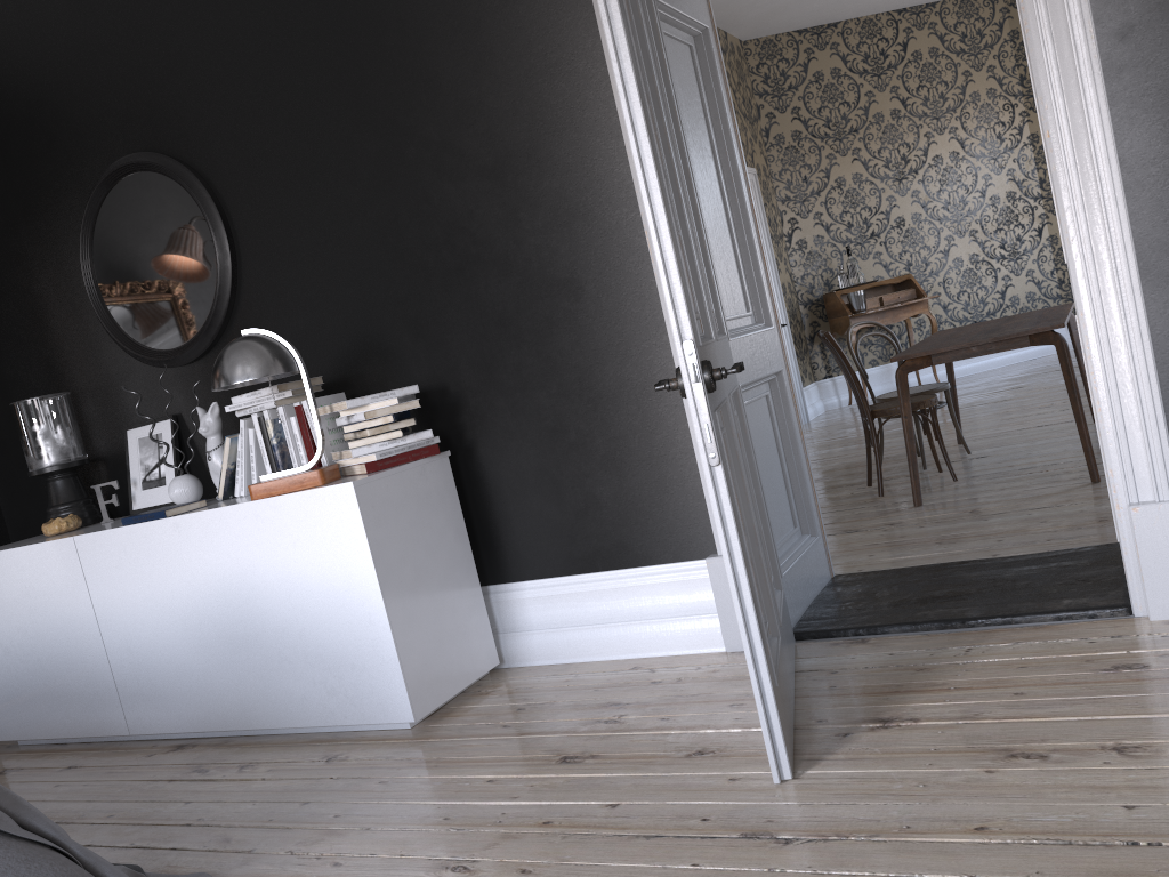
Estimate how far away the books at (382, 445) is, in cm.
375.0
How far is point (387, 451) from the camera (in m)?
3.720
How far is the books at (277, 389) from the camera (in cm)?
398.6
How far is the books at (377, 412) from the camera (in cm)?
374.6
